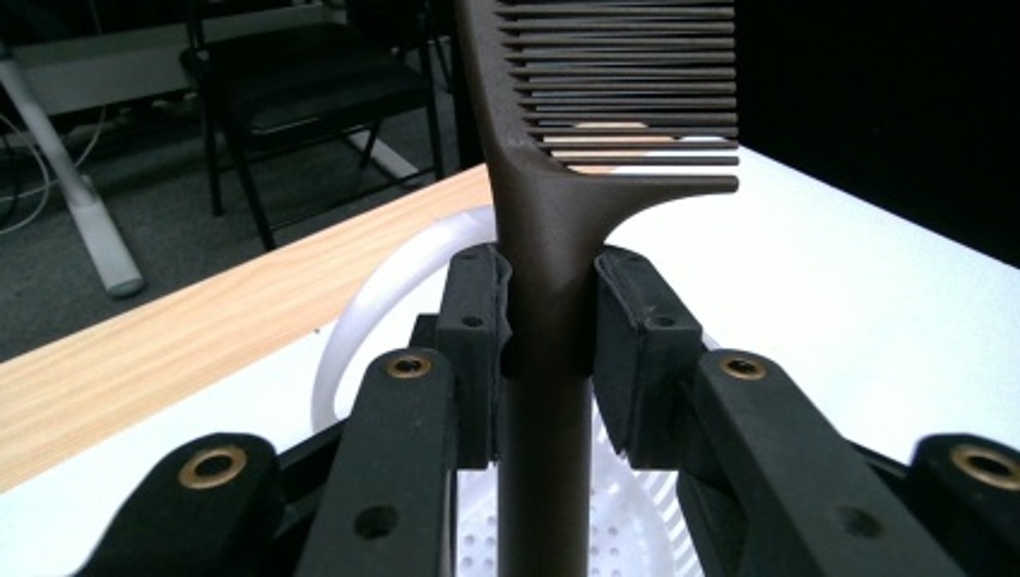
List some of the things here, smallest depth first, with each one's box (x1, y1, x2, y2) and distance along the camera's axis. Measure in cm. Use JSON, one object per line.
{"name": "white plastic basket", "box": [457, 411, 702, 577], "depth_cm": 21.6}
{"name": "black folding chair", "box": [180, 0, 443, 250], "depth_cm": 95.0}

